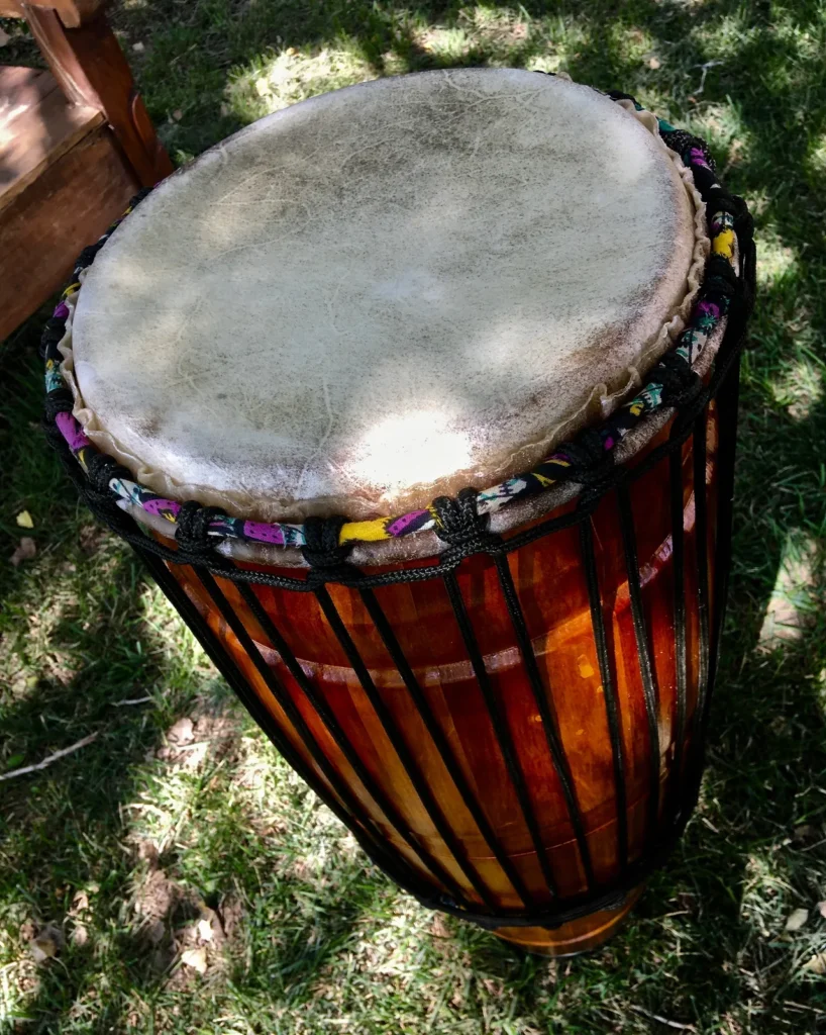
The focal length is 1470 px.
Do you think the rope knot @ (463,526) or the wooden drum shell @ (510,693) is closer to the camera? The rope knot.
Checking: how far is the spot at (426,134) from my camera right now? 89.2 cm.
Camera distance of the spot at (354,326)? 78.7 cm.
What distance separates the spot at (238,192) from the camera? 89.0 cm.
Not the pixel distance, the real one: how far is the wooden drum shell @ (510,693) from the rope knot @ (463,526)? 15.2 cm.
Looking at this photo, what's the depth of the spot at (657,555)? 83.0 cm.
